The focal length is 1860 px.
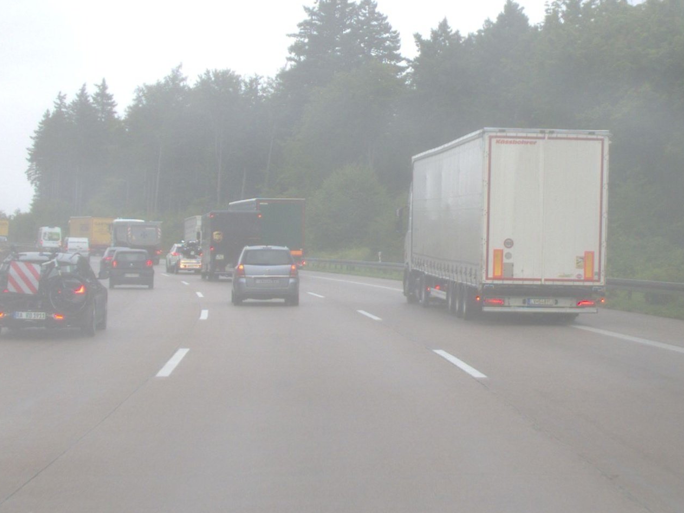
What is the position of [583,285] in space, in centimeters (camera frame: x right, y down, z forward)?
(476, 57, 3655)

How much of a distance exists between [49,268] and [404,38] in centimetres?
1079

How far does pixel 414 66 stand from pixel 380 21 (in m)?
1.12

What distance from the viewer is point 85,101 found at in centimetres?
2860

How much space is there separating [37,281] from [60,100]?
2.79 metres

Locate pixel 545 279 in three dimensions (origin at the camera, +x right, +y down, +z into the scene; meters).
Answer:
(4.02, 0.44, 36.54)

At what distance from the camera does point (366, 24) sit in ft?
119

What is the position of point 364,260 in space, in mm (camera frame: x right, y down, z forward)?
(454, 69, 36604)

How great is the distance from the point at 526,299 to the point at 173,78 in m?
10.7

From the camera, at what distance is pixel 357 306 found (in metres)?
36.6

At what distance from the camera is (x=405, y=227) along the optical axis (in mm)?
36670

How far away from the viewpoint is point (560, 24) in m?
36.2

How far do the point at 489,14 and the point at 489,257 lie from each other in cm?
473

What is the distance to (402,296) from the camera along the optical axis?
120 feet

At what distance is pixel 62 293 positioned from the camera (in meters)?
28.7

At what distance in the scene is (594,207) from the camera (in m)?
36.5

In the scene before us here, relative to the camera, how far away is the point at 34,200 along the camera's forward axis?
93.8 feet

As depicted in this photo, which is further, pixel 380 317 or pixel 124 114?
pixel 380 317

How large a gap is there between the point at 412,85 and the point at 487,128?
1701 mm
